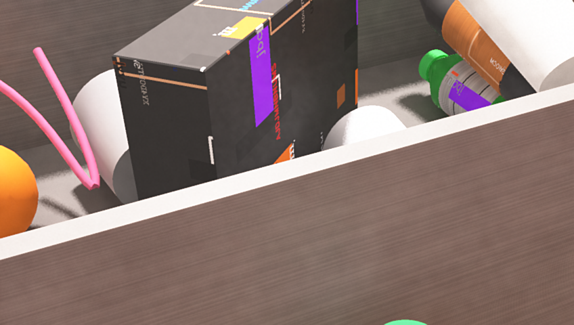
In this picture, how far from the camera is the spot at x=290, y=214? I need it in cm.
~32 cm
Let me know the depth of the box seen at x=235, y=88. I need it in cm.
~43 cm
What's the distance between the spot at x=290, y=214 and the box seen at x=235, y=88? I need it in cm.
~14 cm
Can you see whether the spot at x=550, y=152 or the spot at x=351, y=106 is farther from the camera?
the spot at x=351, y=106
